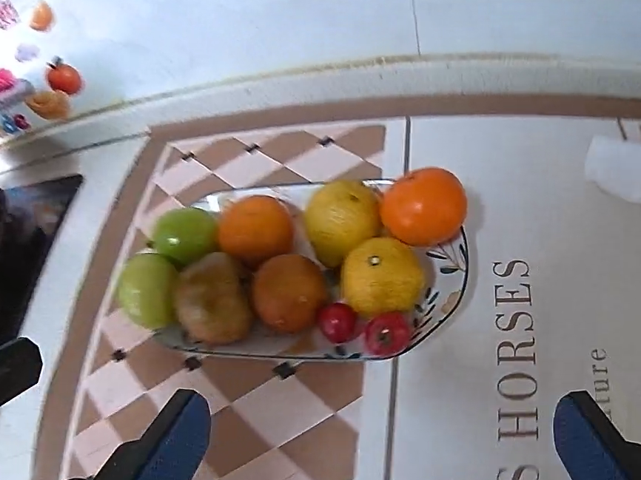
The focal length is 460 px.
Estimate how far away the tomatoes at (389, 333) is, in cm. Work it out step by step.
True span ≈ 3.4 cm
Endpoints: (362, 346), (411, 324)
Span in the image = √((411 - 362)² + (346 - 324)²) = 54 px
Depth = focal length × true span / span in the image = 460 × 3.4 / 54 = 29.0 cm
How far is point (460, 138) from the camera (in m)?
0.432
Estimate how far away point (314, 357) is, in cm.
30.4
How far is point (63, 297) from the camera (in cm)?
40.7
